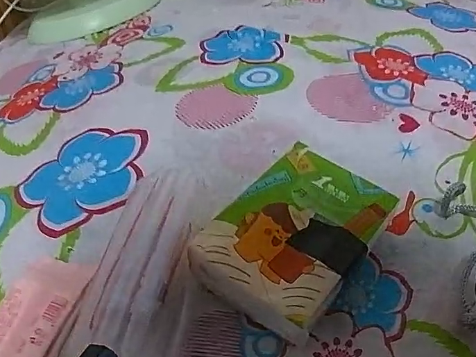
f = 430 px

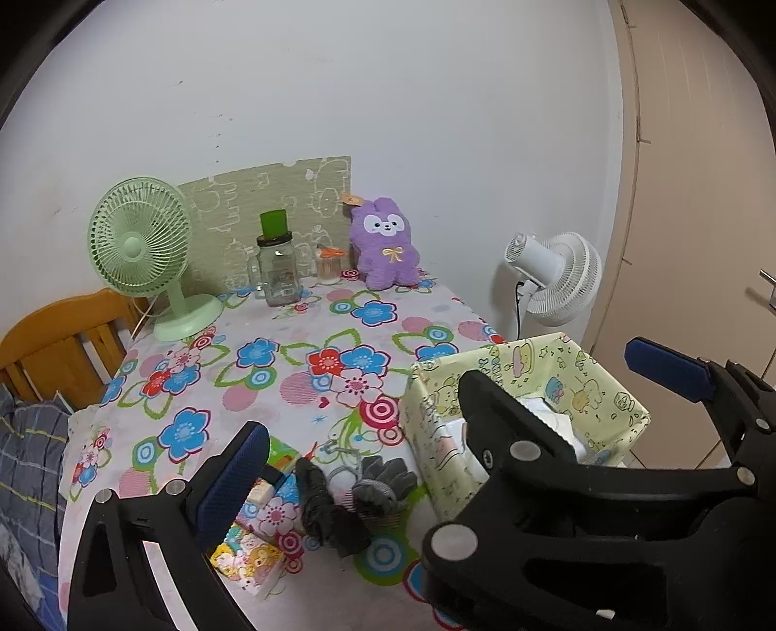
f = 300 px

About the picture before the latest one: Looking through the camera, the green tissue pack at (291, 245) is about 151 mm away.
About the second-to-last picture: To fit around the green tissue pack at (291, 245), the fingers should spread 50 mm.
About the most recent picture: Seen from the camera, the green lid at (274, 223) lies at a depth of 493 mm.
